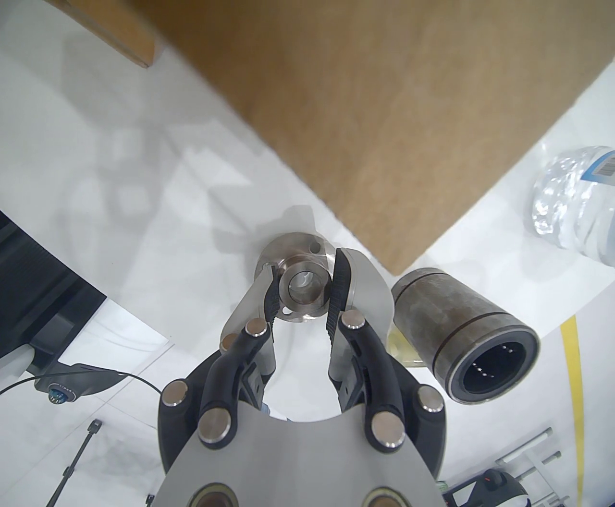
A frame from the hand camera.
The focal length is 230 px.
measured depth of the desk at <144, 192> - 12.6 cm
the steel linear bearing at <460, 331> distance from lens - 10.9 cm
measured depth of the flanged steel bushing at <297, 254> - 11.8 cm
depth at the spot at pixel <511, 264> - 17.4 cm
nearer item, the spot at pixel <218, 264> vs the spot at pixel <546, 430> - The spot at pixel <218, 264>
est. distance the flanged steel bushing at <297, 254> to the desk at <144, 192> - 9.3 cm
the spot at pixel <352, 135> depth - 12.9 cm
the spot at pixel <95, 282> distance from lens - 14.0 cm
